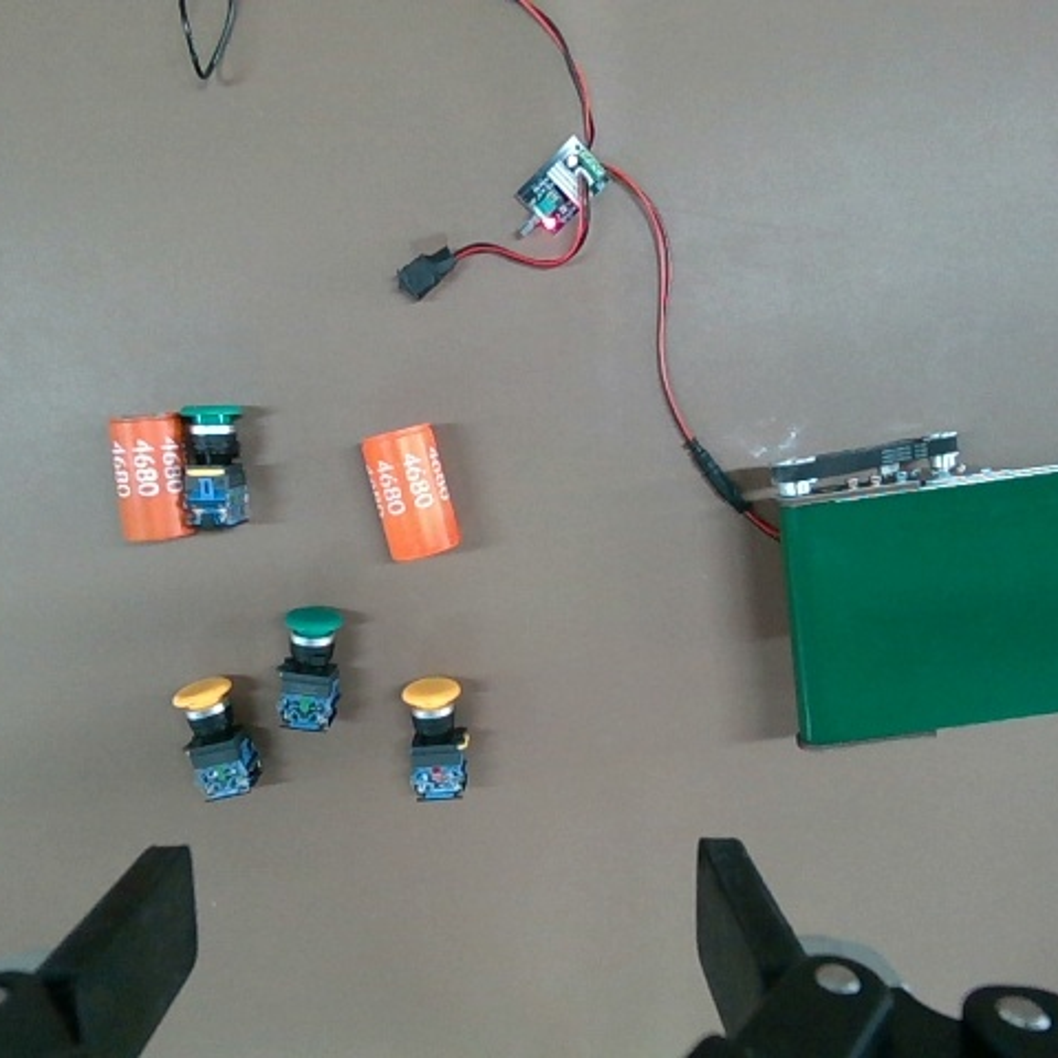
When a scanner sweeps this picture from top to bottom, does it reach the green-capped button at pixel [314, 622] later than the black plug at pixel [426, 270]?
yes
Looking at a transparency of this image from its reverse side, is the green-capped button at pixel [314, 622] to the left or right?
right
